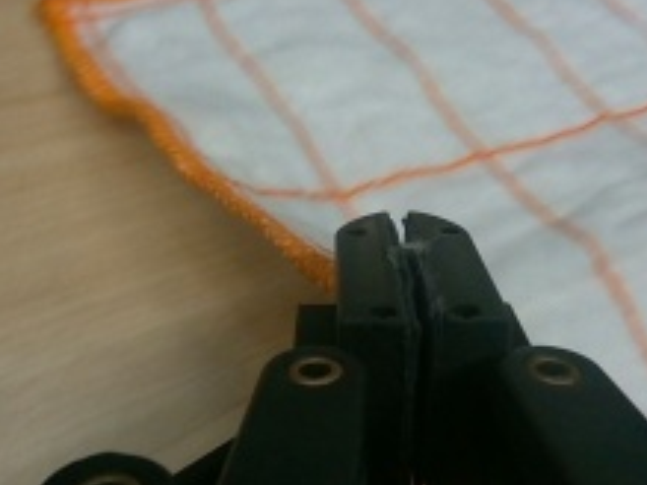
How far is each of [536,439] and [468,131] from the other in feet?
0.425

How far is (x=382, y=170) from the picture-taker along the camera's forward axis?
16.7 centimetres

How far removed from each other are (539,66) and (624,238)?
66mm

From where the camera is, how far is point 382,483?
81 millimetres

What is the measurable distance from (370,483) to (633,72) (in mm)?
176

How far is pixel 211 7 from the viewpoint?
19.7 centimetres

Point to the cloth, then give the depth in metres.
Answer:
(598, 116), 0.190 metres

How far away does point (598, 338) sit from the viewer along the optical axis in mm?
147

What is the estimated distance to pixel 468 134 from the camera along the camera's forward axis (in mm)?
178

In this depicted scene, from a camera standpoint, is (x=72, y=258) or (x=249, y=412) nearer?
(x=249, y=412)

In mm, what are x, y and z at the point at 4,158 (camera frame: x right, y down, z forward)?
(-77, -20, 156)

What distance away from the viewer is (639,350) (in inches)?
5.75

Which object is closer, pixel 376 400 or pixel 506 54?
pixel 376 400

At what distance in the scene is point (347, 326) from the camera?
7.9 cm

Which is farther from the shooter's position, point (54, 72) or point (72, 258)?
point (54, 72)

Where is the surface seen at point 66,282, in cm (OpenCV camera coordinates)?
(-5.5, 0.9, 13.9)

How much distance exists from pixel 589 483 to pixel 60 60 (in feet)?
0.557

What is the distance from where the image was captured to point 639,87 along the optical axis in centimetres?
19.9
